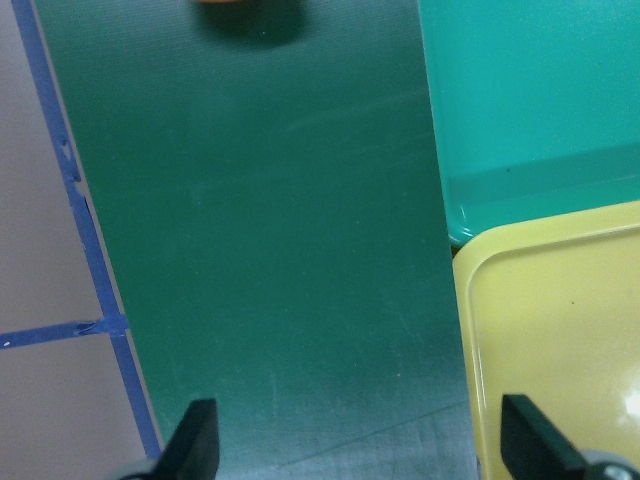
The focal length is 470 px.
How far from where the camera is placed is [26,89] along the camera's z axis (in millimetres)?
254

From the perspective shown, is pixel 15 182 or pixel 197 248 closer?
pixel 197 248

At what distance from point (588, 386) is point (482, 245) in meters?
0.139

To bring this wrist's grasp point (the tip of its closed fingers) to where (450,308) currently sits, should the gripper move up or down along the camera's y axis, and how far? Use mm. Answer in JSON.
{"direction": "up", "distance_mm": 26}

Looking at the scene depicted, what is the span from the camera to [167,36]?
0.186 metres

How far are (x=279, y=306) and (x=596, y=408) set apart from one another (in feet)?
0.780

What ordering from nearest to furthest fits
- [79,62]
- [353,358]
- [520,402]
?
[520,402] → [79,62] → [353,358]

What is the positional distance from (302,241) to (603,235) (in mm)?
193

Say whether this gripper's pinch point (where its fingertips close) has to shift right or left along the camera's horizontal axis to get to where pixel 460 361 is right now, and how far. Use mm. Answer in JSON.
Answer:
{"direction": "right", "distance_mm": 54}

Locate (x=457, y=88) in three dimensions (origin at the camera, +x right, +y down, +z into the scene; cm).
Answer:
(7.6, -8.5, 26.0)

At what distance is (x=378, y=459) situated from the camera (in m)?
0.232

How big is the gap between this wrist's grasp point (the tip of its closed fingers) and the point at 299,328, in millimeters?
61

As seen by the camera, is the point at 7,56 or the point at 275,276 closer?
the point at 275,276

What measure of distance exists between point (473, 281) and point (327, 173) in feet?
0.441

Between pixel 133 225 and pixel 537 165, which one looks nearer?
pixel 133 225

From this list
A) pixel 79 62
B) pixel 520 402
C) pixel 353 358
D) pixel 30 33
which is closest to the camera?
pixel 520 402

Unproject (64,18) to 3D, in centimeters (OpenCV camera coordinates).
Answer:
(-10.1, -8.7, 18.2)

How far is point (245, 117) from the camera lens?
0.194 metres

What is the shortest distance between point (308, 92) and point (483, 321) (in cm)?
18.3

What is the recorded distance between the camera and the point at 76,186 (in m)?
0.267

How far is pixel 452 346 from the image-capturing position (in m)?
0.219

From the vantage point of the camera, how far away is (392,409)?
8.88 inches

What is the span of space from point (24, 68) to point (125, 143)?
112 mm

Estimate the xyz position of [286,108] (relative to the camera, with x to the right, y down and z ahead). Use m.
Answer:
(-0.015, -0.055, 0.194)

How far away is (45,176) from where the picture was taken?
264 mm

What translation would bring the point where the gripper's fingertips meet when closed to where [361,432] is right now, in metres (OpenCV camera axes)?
(0.008, 0.037, 0.068)

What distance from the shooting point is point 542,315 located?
0.955ft
